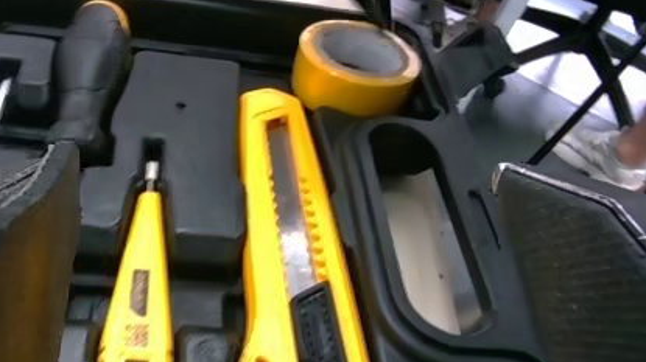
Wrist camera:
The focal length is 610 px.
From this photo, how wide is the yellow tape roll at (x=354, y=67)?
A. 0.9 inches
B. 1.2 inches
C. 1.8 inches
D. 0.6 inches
C
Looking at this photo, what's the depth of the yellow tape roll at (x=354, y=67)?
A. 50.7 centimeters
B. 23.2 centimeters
B
